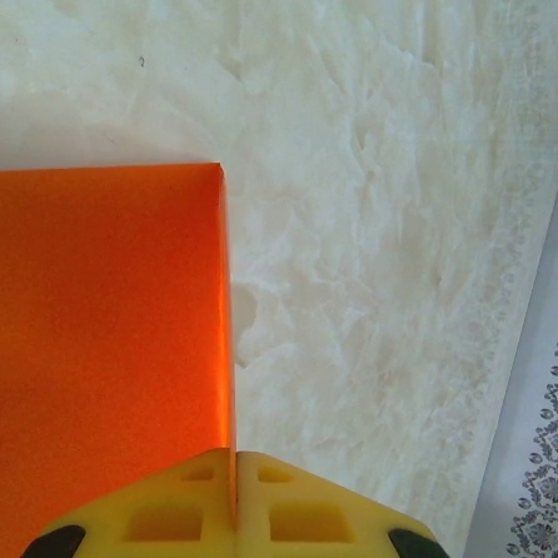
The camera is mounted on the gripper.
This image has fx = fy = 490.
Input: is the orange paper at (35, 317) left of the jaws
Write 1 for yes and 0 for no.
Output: 1
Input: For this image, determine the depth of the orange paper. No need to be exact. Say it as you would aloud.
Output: four inches
